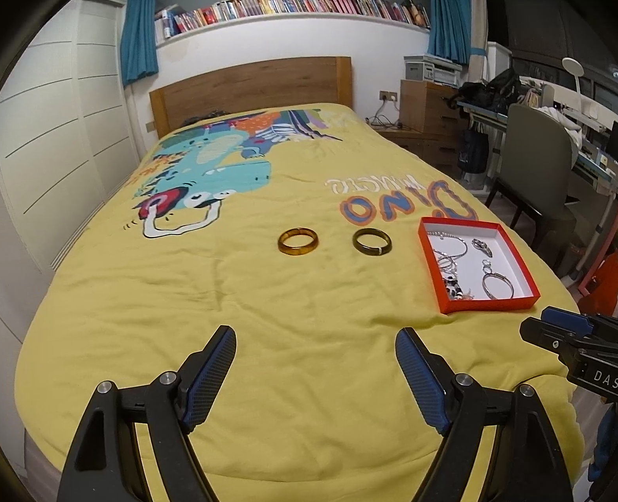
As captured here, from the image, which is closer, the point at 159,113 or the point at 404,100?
the point at 159,113

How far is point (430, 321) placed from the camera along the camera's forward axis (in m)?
0.307

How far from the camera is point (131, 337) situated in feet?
1.019

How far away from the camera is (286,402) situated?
9.46 inches

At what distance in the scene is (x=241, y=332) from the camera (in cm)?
32.0

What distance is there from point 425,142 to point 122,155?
2.358m

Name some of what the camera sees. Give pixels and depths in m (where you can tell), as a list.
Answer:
- amber bangle (298,241)
- red jewelry box (487,303): 0.288 m
- yellow bed (271,311): 0.344 m

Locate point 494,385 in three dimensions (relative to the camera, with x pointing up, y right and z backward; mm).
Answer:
(-171, 242, -209)

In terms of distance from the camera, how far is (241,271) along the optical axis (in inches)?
16.17

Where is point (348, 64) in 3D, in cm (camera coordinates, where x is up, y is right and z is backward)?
(144.7, 29.3, -144.5)

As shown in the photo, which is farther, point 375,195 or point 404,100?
point 404,100

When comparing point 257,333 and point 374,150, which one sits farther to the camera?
point 374,150

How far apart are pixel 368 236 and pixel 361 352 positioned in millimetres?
243

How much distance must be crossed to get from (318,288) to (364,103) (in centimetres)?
191.6

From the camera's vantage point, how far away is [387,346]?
0.283 meters

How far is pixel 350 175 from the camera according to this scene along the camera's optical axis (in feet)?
2.310

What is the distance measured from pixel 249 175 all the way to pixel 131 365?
0.645m

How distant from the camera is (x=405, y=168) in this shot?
2.439ft
